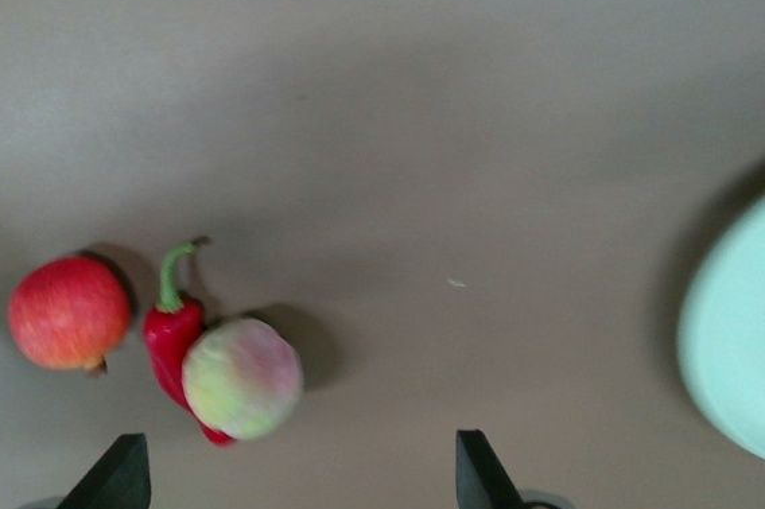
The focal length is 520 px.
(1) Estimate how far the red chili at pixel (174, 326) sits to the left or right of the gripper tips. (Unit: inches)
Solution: Something like 4.0 inches left.
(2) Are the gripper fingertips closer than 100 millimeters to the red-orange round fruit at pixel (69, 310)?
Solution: No.
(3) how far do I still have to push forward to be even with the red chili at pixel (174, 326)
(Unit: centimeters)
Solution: 20.3 centimeters ahead.
